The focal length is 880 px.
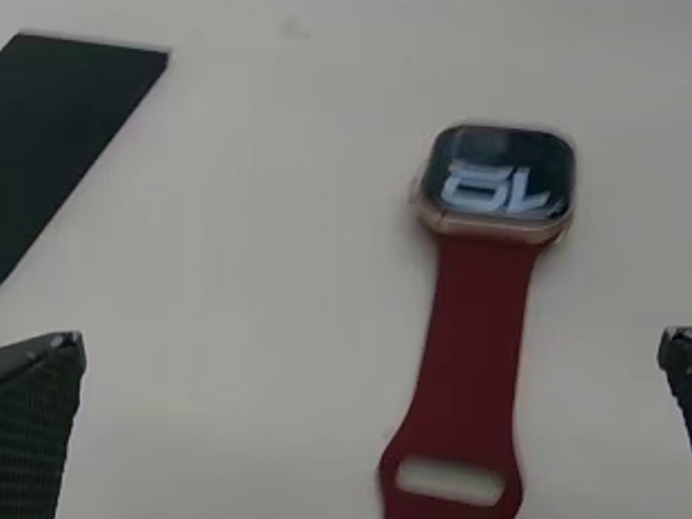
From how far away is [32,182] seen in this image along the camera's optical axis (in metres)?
0.248

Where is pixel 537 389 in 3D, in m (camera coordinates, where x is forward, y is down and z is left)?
(0.196, 0.029, -0.043)

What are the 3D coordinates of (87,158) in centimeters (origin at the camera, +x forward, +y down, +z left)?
(25.3, -2.9, 7.6)

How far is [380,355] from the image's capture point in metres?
0.208

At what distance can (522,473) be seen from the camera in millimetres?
183

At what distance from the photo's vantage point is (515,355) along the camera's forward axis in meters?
0.200

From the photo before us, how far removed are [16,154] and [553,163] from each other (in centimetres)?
15.5

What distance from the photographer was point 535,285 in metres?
0.217

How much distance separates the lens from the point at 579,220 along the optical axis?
0.756ft

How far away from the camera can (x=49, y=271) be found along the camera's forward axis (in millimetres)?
238

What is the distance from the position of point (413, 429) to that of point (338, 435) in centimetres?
1.7

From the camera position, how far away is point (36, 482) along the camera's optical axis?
0.086 m

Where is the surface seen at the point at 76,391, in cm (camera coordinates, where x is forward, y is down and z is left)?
(10.2, 1.6, 3.2)

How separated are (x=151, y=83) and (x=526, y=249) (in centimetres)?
13.4

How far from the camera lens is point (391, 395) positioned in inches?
7.87
